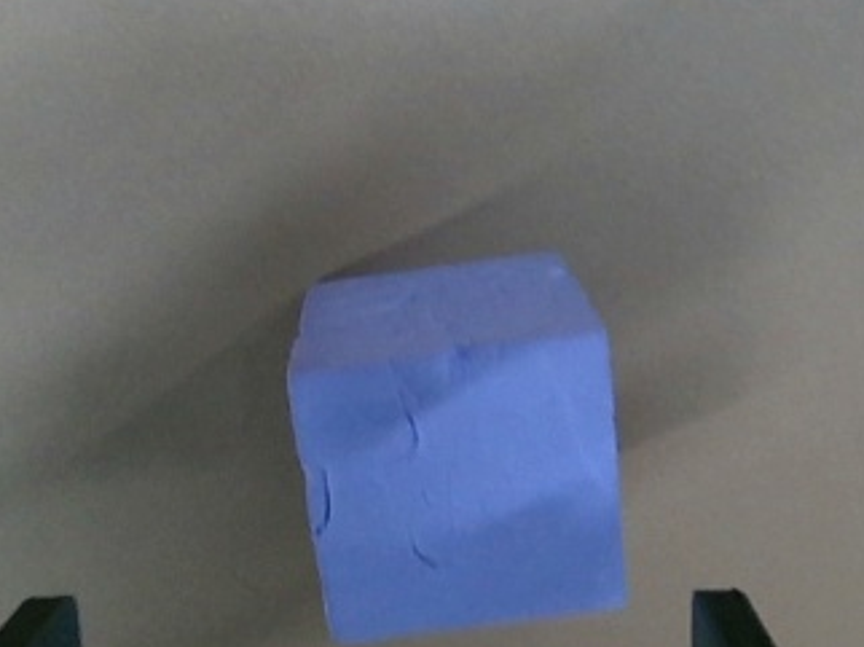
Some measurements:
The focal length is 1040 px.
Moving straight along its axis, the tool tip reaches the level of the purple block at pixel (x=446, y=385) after 3 centimeters.
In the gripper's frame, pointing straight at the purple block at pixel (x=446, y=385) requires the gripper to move up.
